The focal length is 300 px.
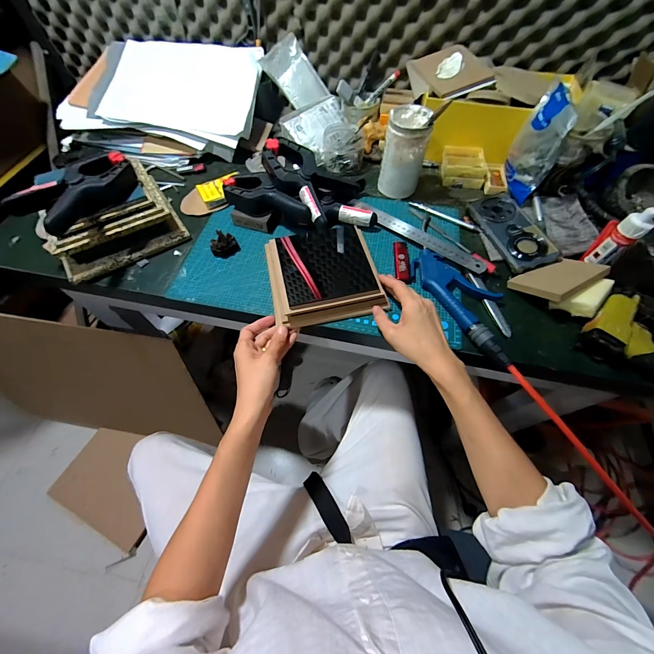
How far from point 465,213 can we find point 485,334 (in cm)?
27.7

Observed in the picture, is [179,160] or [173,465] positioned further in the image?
[179,160]

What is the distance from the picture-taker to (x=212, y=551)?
312mm

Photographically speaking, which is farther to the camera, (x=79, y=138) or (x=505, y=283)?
(x=79, y=138)

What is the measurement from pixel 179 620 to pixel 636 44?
3.461 ft

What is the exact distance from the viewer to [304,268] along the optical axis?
1.21 m

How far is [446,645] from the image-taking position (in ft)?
0.68

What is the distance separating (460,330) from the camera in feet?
1.42

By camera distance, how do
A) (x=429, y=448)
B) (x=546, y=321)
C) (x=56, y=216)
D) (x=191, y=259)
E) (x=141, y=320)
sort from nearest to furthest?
(x=56, y=216)
(x=546, y=321)
(x=191, y=259)
(x=141, y=320)
(x=429, y=448)

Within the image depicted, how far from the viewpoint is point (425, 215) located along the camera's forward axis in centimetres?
54.1

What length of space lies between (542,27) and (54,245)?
2.944 ft

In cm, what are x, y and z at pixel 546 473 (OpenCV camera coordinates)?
(58.0, 38.6, 78.8)

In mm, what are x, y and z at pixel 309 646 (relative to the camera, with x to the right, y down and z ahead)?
(-12, 220, 205)

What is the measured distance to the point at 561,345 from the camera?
429 millimetres

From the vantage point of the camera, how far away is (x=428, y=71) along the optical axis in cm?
57.1

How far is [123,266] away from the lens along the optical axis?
1.598 feet

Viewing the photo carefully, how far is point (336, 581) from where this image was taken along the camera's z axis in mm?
311

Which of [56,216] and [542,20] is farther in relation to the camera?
[542,20]

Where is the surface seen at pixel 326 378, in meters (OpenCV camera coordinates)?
(-0.003, 0.200, 1.159)

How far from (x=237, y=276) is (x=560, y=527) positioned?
1.656 ft

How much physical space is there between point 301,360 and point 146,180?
83.7 cm

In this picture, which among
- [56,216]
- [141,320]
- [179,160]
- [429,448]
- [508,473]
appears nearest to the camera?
[508,473]

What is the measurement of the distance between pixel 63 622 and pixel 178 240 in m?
1.12
